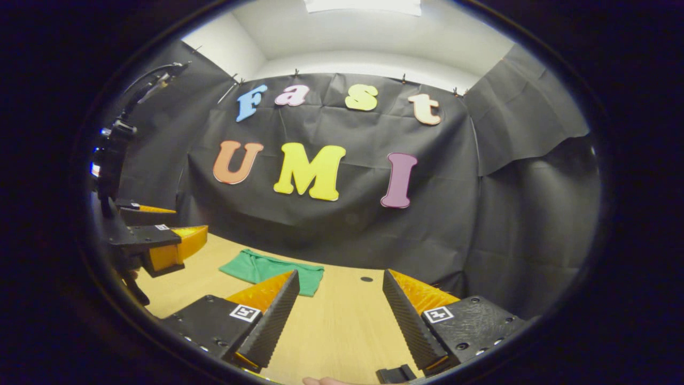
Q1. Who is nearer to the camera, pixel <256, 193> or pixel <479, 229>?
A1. pixel <479, 229>

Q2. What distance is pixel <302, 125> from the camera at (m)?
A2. approximately 0.88 m

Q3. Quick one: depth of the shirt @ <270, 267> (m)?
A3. approximately 0.57 m

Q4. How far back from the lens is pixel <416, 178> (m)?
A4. approximately 0.81 m

